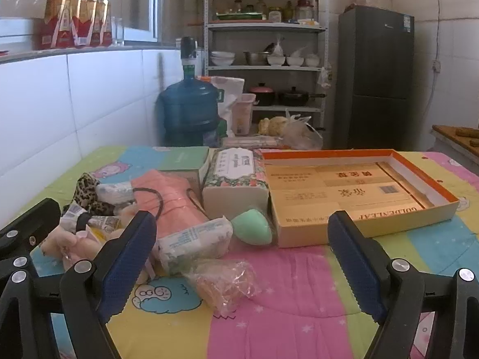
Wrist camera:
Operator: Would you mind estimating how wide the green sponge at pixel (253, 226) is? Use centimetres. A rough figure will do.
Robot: About 4 centimetres, judging by the image.
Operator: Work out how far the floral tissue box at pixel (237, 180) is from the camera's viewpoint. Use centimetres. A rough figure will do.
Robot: The floral tissue box at pixel (237, 180) sits about 33 centimetres away.
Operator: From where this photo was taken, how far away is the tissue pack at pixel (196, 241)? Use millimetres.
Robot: Depth: 228 millimetres.
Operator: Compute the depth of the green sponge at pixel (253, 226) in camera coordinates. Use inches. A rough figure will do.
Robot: It's about 11 inches away.
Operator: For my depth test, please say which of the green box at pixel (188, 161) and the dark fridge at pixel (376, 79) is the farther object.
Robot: That would be the dark fridge.
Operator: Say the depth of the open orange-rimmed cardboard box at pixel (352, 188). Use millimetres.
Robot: The camera is 402 millimetres from the open orange-rimmed cardboard box at pixel (352, 188).
